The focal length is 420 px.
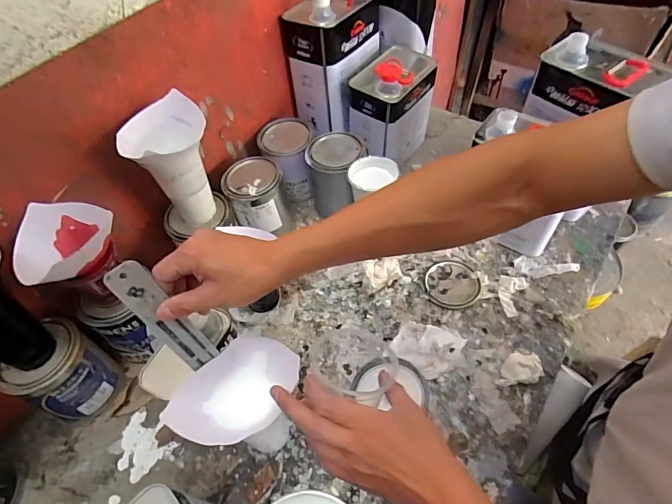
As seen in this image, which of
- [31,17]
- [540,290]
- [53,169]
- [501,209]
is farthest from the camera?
[540,290]

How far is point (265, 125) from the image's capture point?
81.7 cm

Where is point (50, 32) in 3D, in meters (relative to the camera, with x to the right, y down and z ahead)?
(-0.317, -0.244, 0.468)

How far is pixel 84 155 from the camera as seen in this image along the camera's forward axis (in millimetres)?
556

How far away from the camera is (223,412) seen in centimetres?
45.4

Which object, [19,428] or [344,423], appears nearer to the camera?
[344,423]

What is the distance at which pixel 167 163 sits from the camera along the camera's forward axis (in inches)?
21.03

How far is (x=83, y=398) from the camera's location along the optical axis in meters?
0.59

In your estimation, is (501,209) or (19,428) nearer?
(501,209)

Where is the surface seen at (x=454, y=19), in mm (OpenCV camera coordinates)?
(307, -598, 1089)

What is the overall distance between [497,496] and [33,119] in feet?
2.36

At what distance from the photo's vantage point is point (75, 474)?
1.910 feet

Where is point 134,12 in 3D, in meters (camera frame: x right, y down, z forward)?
(-0.258, -0.307, 0.539)

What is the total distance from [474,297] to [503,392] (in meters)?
0.15

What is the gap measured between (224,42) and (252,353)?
0.49 m

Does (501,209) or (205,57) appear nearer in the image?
(501,209)

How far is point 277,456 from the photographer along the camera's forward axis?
575mm

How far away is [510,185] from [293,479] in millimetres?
458

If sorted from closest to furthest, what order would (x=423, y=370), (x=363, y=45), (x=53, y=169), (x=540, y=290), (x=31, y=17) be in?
(x=31, y=17), (x=53, y=169), (x=423, y=370), (x=540, y=290), (x=363, y=45)

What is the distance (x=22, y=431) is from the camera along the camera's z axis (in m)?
0.62

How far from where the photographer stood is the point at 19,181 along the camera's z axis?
0.50m

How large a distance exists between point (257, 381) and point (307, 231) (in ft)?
0.65

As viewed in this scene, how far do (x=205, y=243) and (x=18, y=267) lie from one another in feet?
1.01
